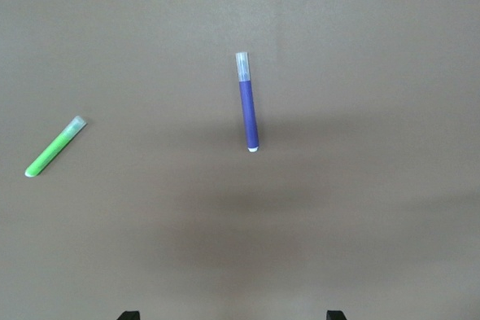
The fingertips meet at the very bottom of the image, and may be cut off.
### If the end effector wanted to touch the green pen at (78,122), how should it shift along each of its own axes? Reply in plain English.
The hand-frame displacement from the fingertips to the green pen at (78,122) is 24.3 cm to the left, 14.7 cm up and 30.0 cm forward.

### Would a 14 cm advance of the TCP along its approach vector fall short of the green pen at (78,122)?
Yes

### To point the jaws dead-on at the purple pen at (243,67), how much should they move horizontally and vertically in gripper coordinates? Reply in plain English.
To line the gripper up with the purple pen at (243,67) in its own frame, it should move 0.3 cm to the left and 21.1 cm up.

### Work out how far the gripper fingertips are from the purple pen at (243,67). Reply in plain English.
The straight-line distance between the gripper tips and the purple pen at (243,67) is 33.8 cm.

